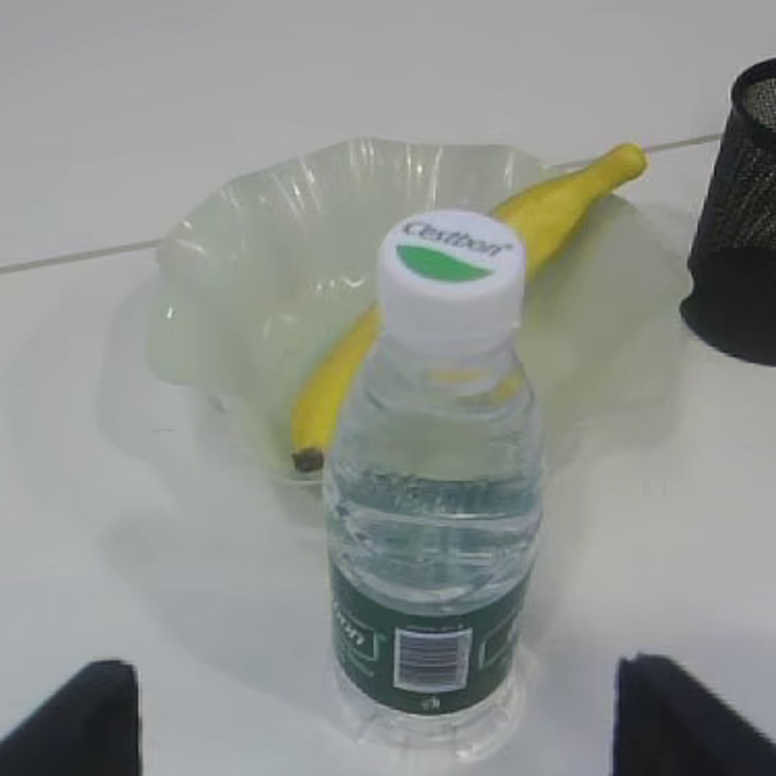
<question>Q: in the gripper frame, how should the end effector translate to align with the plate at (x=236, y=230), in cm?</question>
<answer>5.8 cm to the left, 0.8 cm up</answer>
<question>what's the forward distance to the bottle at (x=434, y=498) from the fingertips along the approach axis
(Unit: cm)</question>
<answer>12.4 cm</answer>
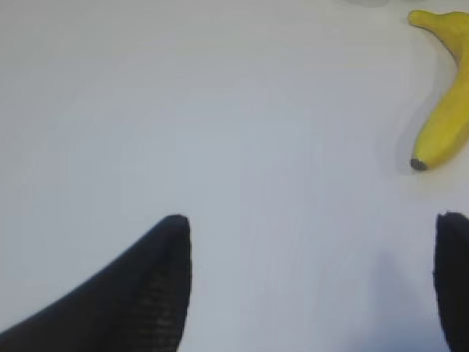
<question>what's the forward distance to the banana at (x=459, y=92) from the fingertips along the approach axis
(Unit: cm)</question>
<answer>29.3 cm</answer>
